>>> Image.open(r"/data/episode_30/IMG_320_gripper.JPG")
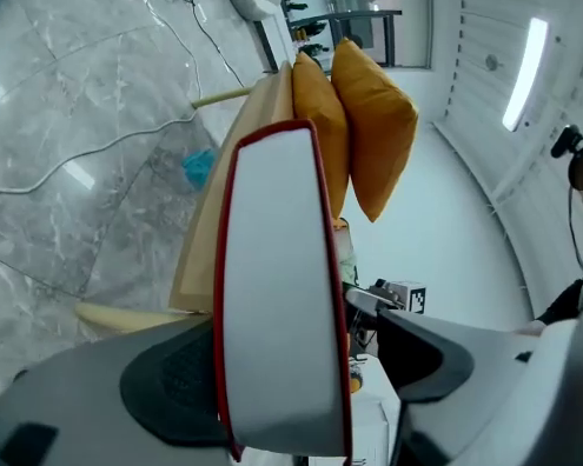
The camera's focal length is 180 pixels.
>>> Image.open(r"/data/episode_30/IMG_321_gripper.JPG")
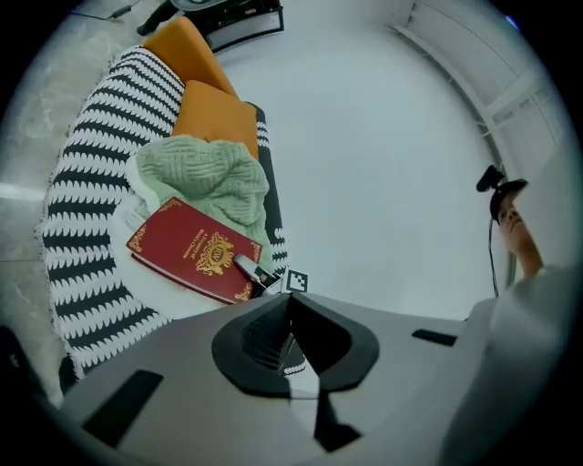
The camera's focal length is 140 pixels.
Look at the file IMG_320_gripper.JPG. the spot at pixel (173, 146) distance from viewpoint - 0.6 m
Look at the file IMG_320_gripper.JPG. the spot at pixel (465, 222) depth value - 1.7 m
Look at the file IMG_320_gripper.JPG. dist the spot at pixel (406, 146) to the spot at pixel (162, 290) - 0.7 m
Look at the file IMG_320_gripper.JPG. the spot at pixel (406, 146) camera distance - 0.3 m
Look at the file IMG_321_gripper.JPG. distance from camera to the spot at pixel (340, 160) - 0.6 m
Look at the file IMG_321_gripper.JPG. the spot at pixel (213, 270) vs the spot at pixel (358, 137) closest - the spot at pixel (213, 270)
